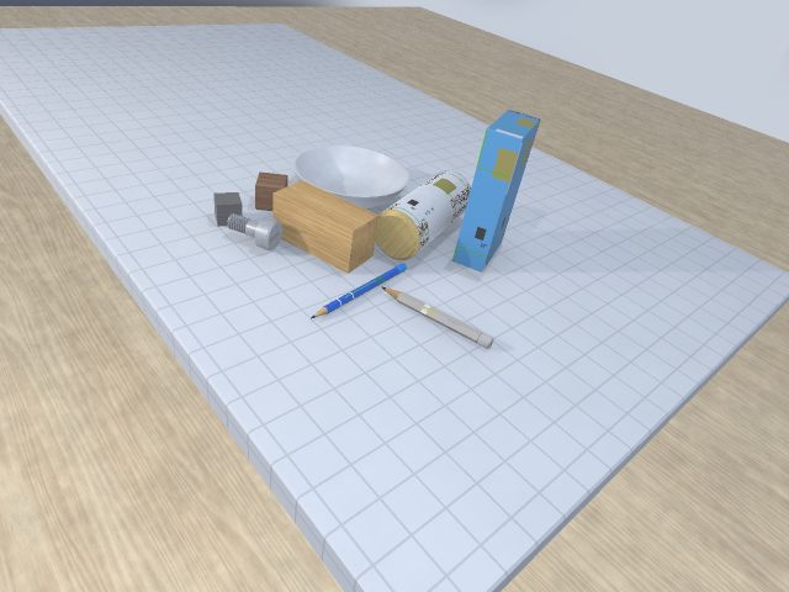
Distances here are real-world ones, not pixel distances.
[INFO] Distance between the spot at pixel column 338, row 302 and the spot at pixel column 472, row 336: 118 mm
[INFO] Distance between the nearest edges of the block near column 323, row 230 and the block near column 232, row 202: 34 mm
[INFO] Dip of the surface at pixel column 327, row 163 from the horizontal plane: 46 deg
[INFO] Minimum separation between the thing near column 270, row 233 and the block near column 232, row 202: 10 mm
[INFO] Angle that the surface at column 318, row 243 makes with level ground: 90 deg
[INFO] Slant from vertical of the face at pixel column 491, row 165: 0 deg
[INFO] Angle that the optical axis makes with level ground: 37 deg
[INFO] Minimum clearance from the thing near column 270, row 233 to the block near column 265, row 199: 46 mm
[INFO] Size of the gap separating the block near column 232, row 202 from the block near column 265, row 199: 18 mm
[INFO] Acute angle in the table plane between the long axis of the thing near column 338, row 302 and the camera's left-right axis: 49 deg
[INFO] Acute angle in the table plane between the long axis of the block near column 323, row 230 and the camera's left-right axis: 33 deg
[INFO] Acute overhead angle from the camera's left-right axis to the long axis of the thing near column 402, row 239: 60 deg
